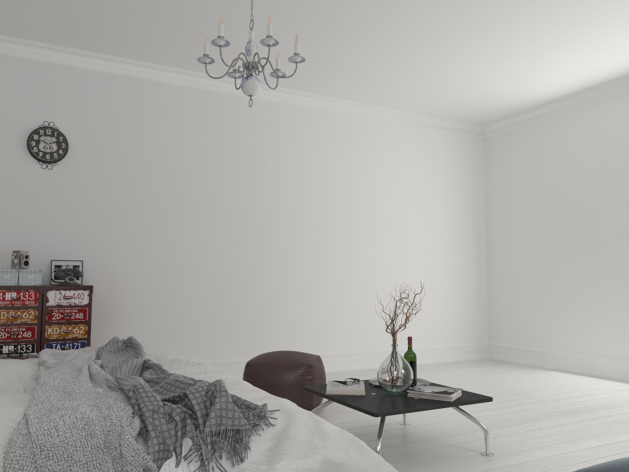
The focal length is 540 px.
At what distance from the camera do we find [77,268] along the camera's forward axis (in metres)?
4.79

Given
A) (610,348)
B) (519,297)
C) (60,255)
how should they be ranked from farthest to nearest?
(519,297) > (610,348) > (60,255)

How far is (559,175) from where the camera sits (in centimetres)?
620

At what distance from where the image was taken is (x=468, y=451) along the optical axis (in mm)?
3130

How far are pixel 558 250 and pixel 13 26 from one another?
5801 millimetres

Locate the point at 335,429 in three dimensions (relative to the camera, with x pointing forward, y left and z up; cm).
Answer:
(194, -7, -69)

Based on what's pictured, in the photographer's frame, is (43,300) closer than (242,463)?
No

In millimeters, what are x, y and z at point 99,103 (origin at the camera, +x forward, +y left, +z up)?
(4989, 1972, 1212)

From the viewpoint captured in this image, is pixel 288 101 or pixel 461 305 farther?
pixel 461 305

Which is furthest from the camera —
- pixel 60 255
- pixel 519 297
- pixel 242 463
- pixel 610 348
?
pixel 519 297

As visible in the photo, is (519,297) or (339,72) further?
(519,297)

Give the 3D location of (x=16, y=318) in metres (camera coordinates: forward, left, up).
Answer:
(4.30, 2.35, -0.65)

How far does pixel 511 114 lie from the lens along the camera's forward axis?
6692 millimetres

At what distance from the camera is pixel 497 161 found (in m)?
7.03

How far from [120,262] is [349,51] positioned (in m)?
2.82

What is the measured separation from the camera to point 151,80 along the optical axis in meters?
5.22

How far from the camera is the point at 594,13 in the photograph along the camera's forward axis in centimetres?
419

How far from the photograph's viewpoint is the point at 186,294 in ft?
17.2

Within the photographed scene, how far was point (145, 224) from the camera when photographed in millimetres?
5104

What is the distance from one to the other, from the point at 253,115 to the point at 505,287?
12.3 ft

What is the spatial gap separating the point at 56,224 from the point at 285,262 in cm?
223

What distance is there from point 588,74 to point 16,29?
17.2 feet

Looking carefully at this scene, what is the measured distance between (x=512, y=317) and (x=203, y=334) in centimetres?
379
